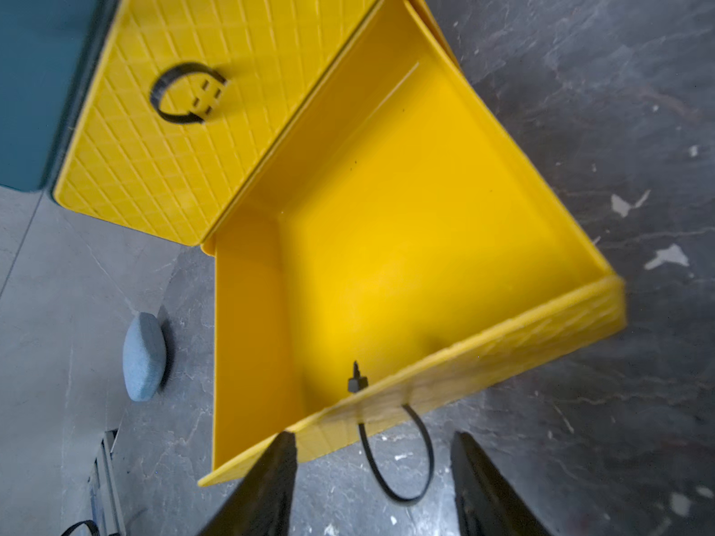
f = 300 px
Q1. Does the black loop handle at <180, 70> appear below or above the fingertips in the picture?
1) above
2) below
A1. 1

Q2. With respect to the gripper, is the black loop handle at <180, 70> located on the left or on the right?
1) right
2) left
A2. 2

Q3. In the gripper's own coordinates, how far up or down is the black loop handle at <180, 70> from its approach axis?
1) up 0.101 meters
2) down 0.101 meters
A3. 1

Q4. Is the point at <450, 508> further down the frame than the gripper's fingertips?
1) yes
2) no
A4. 1

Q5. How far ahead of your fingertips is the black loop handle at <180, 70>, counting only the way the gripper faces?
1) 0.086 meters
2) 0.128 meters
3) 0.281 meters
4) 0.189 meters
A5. 1

